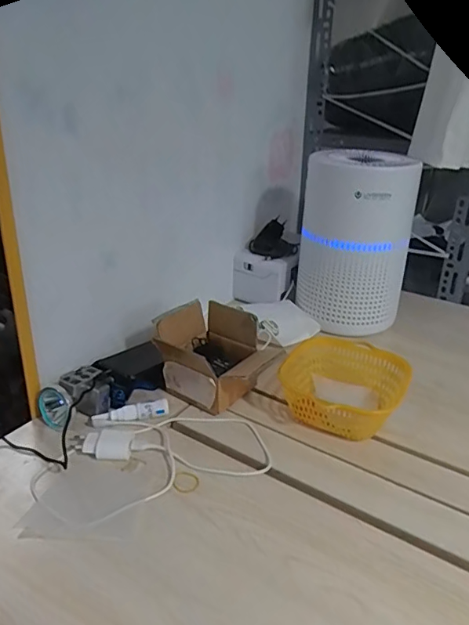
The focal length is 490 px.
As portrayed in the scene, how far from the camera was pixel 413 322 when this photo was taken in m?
0.964

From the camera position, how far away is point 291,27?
1045 millimetres

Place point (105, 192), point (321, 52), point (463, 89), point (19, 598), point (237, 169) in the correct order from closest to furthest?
point (19, 598) → point (105, 192) → point (463, 89) → point (237, 169) → point (321, 52)

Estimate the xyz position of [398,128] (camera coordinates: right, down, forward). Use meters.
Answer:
(0.387, -0.435, 1.155)

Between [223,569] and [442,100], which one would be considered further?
[442,100]

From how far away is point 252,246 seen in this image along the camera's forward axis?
1.024 metres

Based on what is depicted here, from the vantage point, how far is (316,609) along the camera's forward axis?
1.432ft

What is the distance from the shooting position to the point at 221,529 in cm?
51.1

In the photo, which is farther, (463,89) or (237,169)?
(237,169)

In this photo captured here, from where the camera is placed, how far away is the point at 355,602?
440 millimetres

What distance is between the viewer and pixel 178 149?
84.3 centimetres

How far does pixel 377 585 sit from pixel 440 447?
258 mm

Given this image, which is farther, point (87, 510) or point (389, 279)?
point (389, 279)

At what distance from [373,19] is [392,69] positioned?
9.91 inches

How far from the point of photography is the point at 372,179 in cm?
81.0

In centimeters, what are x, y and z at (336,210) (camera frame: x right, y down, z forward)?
(17.4, -17.5, 83.8)

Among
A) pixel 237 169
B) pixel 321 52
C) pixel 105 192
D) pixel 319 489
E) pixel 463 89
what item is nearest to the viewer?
pixel 319 489

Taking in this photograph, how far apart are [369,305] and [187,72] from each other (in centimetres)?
52.7

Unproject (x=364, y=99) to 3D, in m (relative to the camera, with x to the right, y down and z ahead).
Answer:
(0.298, -0.490, 1.124)

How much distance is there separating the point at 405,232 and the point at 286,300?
255 millimetres

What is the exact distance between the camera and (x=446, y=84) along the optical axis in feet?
2.828

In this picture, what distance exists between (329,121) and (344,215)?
45.8cm

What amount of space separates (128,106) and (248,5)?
377mm
